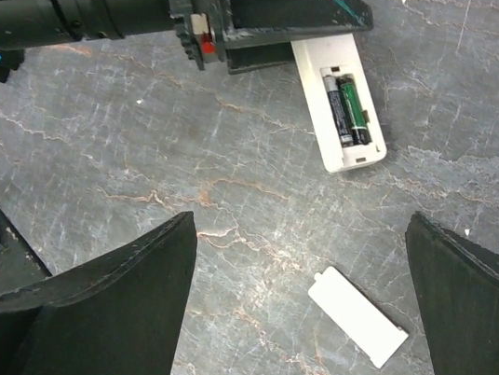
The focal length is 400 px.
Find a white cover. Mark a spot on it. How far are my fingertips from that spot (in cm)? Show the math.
Where the fingertips would meet: at (300, 219), depth ≈ 15.0 cm
White cover: at (357, 315), depth ≈ 24.5 cm
Forward = object depth - fingertip depth = 24.5 - 15.0 = 9.5 cm
Right of the fingertips ≈ 3.3 cm
Down from the fingertips ≈ 6.9 cm
Distance = √(forward² + right² + down²) = √(9.5² + 3.3² + 6.9²) = 12.2 cm
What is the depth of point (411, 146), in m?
0.253
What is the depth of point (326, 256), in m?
0.259
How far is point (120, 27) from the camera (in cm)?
21.0
